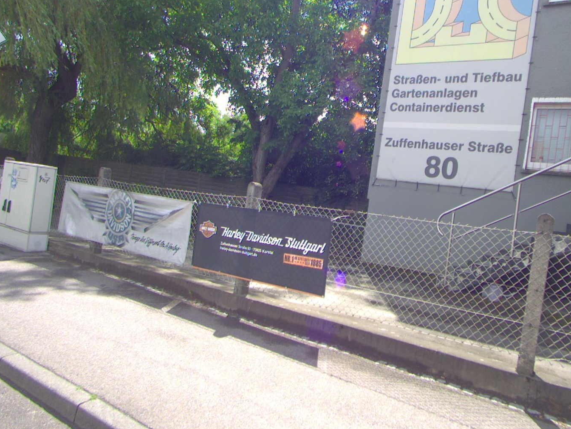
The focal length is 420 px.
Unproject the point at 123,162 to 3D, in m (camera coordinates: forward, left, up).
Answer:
(21.91, 7.98, 2.50)

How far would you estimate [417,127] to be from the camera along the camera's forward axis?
9.14 metres

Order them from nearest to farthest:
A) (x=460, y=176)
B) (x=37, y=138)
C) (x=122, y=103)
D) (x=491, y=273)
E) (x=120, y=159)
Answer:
1. (x=491, y=273)
2. (x=460, y=176)
3. (x=122, y=103)
4. (x=37, y=138)
5. (x=120, y=159)

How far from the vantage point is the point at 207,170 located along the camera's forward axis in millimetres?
18562

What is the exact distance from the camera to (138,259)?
291 inches

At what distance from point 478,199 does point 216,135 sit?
1584 cm

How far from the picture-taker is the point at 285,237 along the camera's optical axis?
467 cm

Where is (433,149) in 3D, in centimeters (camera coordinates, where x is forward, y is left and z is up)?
(892, -326, 139)

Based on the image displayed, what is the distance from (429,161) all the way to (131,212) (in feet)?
20.0

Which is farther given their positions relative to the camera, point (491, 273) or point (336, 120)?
point (336, 120)

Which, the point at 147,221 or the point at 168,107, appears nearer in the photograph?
the point at 147,221

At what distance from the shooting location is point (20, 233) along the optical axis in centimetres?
726

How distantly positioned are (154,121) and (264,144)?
10268 mm

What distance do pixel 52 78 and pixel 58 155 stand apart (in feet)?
11.2

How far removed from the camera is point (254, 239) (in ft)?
15.9

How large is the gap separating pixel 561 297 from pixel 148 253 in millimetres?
4968

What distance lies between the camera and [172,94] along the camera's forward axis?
2253cm

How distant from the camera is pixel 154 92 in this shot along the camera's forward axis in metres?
23.2

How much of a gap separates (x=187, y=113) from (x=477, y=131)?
17659 millimetres

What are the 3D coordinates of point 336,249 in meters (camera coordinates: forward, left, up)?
(4.17, -0.52, -0.33)

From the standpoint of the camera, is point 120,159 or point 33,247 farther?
point 120,159

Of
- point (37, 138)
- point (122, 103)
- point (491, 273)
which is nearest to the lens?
point (491, 273)

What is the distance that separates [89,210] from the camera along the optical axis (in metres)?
6.90
